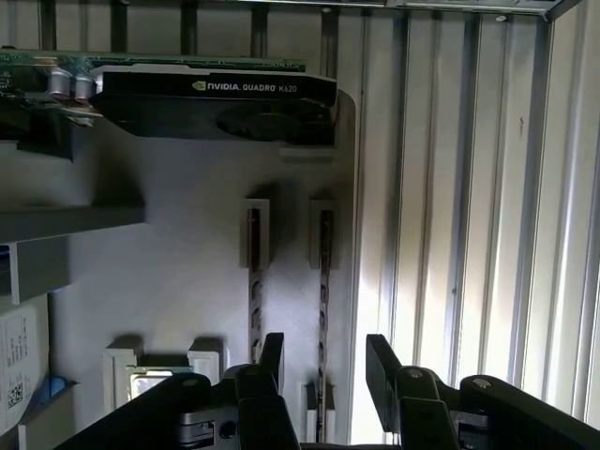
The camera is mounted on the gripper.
Prompt: distance from camera to the spot at pixel [559, 415]? (in mm) Leave out the unit.
Response: 91

Prompt: does the spot at pixel [567, 312] sit further than 300 mm away from the lens
Return a boolean.
Response: False

Prompt: What depth does the camera see the graphics card at pixel [216, 94] at? (in mm) Leave out the unit.
Response: 129

Prompt: The grey holder tray at pixel [187, 281]: more than 400 mm from the lens or not? Return a boolean.
Response: False

Prompt: Checking: how far is the ram at pixel [322, 281] from my camera right now? (in mm) Leave out the unit.
Response: 206

